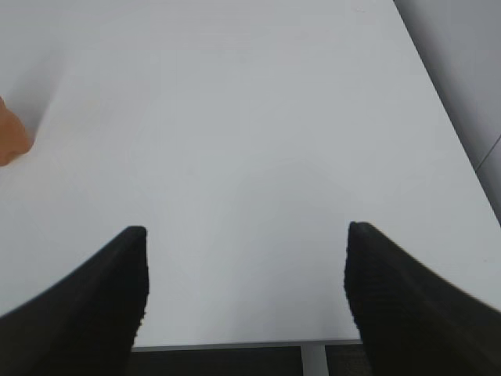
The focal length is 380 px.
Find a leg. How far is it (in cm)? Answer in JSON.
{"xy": [313, 356], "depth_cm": 36.8}
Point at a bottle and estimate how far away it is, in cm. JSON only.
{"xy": [12, 137], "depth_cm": 42.3}
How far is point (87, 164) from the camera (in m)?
0.444
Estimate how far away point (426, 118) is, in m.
0.486
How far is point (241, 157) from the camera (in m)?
0.450
